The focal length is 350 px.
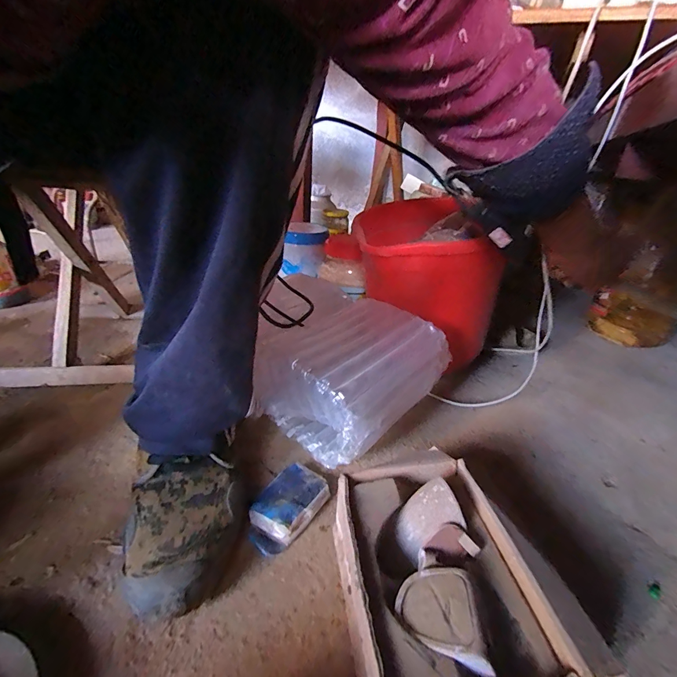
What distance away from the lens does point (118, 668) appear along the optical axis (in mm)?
271

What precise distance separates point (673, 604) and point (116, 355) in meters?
0.829

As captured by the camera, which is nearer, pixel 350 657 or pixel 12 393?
pixel 350 657

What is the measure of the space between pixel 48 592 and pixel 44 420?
26.5 cm

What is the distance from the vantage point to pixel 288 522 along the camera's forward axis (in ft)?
1.203

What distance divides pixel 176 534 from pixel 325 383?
20.2 centimetres

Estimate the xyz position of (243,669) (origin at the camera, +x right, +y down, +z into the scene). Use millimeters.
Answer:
(-76, 264, 276)

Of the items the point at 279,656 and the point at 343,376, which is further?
the point at 343,376

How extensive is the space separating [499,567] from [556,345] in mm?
647

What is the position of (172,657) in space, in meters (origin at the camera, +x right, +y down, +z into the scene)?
(-0.134, 0.259, 0.281)

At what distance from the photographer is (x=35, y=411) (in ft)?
1.657

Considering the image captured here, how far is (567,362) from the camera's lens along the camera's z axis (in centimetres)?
74.0

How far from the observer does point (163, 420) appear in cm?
33.0

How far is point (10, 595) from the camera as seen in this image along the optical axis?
11.96 inches

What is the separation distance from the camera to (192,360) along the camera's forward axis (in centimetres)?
28.6

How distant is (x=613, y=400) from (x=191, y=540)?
72.2cm

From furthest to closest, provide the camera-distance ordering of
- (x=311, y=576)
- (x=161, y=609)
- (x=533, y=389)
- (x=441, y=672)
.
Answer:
(x=533, y=389) → (x=311, y=576) → (x=161, y=609) → (x=441, y=672)

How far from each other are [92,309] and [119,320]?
5.2 cm

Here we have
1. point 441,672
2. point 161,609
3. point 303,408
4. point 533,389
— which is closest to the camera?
point 441,672

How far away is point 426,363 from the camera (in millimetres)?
506

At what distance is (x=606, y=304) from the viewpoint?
32.28 inches

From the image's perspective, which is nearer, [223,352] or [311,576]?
[223,352]

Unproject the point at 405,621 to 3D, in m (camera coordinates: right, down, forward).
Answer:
(0.048, 0.204, 0.251)
